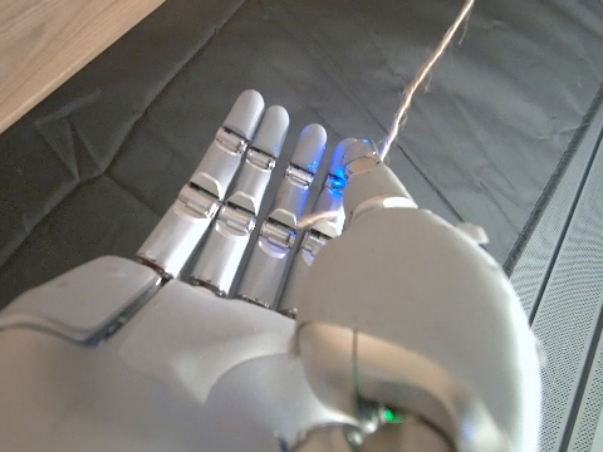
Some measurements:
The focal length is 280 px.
Distance from the twine @ (410, 93) to the spot at pixel (596, 192)? Reply in plain English. approx 64.4 cm
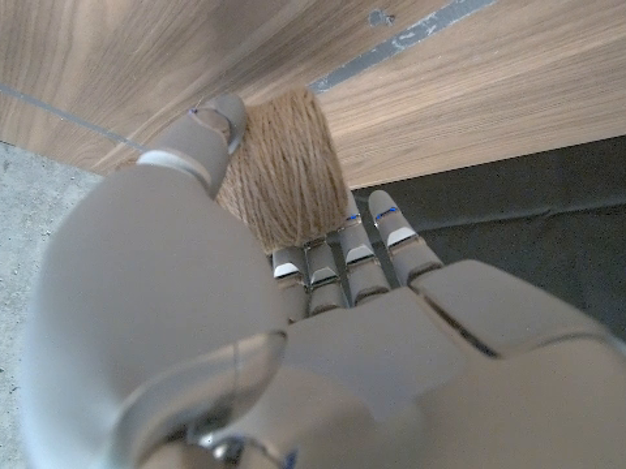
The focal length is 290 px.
Distance from the spot at pixel (35, 153) to the spool @ (284, 171)? Reply in plain English. approx 67.1 cm
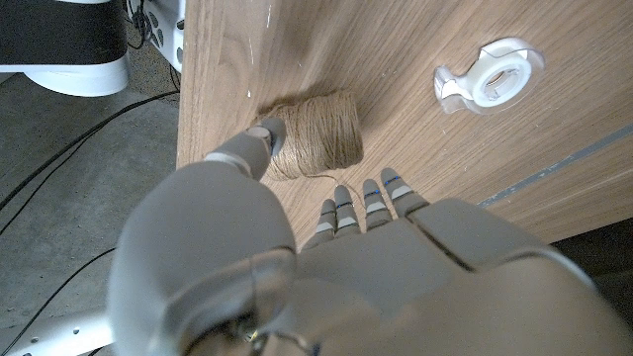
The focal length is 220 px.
Distance from the spot at pixel (331, 125) to the twine spool @ (315, 133)? Reply in plain English. approx 1.7 cm
